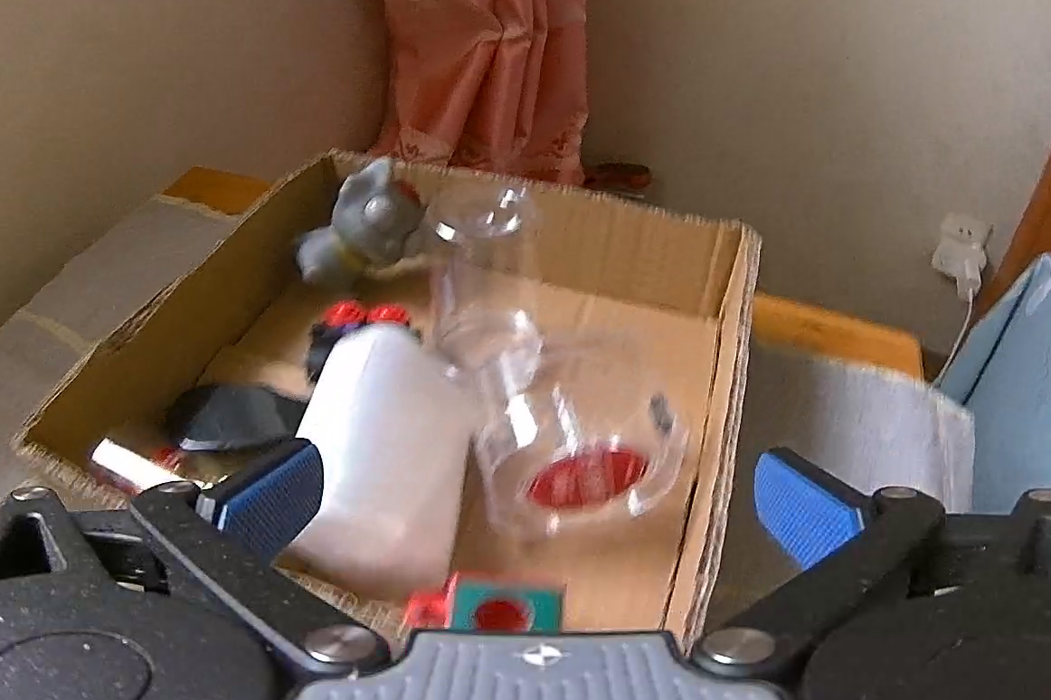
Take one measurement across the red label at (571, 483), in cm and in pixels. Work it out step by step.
Actual size ≈ 4.4 cm
Edge pixels: (528, 496), (647, 462)
Apparent size = √((647 − 528)² + (496 − 462)²) = 124 px
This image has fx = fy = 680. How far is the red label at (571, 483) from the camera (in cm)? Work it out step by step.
Distance from the camera = focal length × actual size ÷ apparent size = 680 × 4.4 ÷ 124 = 24.1 cm
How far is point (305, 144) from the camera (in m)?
0.732
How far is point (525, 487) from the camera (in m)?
0.225
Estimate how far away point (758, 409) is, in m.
0.334
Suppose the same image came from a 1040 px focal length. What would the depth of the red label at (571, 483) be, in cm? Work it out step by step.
Distance from the camera = focal length × actual size ÷ apparent size = 1040 × 4.4 ÷ 124 = 36.9 cm
